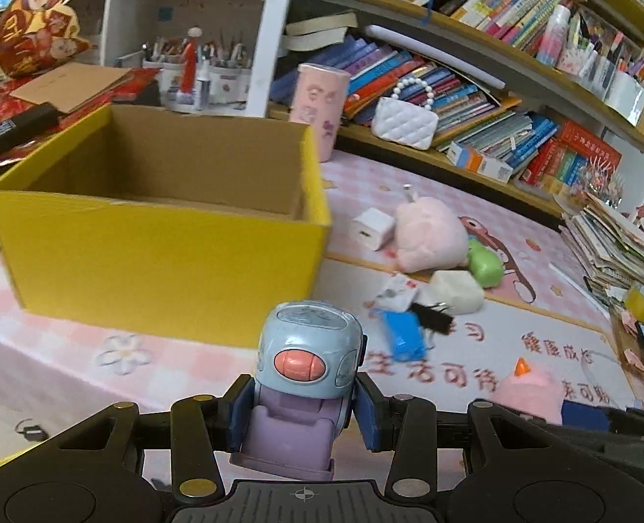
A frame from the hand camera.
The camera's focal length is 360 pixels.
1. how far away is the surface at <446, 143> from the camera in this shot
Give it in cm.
76.2 cm
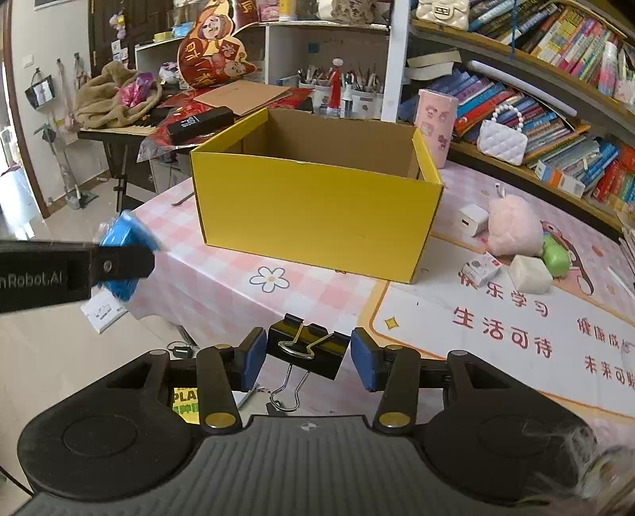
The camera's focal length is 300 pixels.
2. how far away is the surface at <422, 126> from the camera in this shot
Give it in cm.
54.2 cm
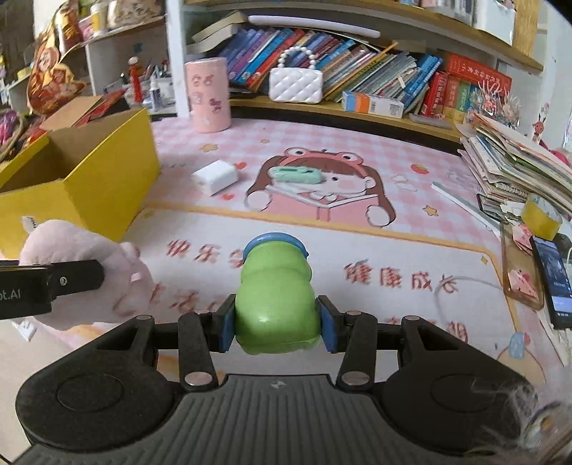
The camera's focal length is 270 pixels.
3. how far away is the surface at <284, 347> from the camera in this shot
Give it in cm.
11.5 cm
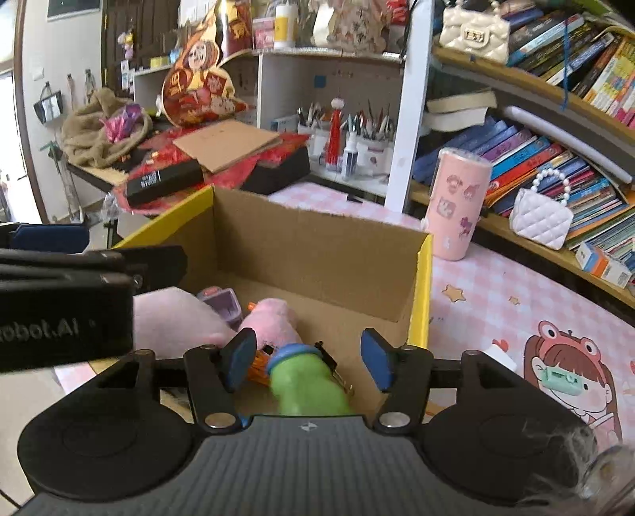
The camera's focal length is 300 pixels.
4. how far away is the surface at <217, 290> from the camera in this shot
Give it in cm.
28.8 cm
